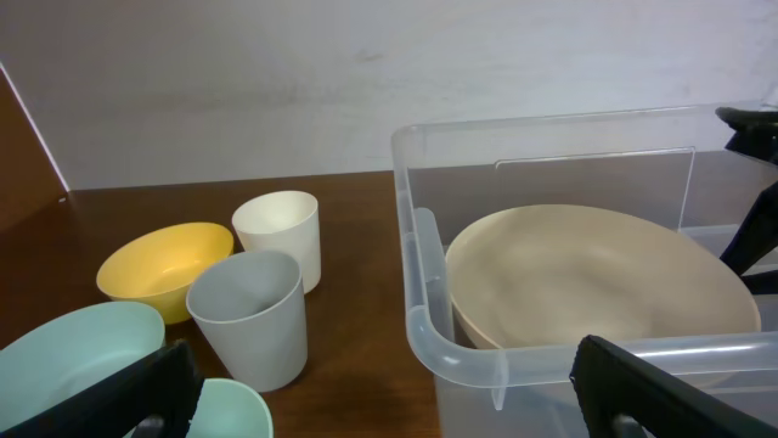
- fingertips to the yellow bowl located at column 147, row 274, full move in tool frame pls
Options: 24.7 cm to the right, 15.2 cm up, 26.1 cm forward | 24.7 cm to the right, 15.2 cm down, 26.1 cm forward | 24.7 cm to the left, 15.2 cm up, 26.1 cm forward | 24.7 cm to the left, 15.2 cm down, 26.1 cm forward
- 24.7 cm to the left, 15.2 cm down, 26.1 cm forward
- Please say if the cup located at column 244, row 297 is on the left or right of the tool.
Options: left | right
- left
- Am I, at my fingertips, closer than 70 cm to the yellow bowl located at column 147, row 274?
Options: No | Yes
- Yes
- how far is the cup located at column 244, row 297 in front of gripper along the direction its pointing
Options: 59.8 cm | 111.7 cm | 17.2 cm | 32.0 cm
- 17.2 cm
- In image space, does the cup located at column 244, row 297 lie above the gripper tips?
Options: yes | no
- yes
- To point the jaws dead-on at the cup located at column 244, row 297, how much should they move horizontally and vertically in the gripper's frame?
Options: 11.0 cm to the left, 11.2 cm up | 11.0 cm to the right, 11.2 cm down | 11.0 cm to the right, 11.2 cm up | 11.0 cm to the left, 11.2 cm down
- 11.0 cm to the left, 11.2 cm down
